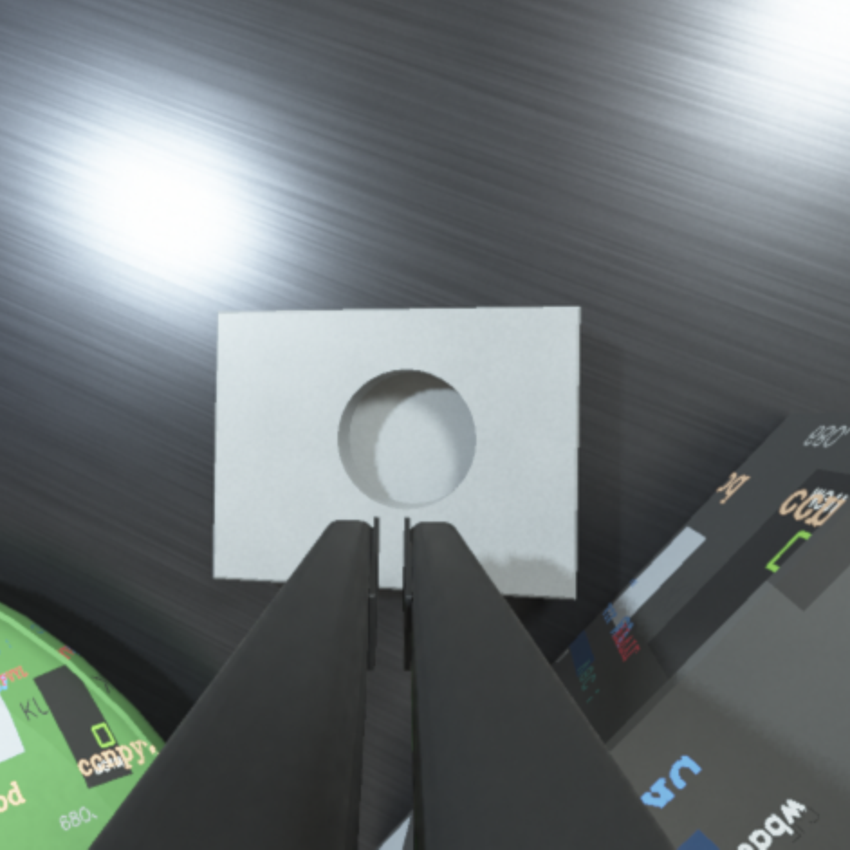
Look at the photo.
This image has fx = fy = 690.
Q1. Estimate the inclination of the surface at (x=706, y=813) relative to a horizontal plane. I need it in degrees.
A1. 0

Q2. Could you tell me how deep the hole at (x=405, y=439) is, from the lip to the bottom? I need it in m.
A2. 0.01

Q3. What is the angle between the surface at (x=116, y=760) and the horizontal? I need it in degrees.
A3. 15

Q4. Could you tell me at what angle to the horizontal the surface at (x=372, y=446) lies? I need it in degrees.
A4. 0

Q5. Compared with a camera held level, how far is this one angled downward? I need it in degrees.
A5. 83

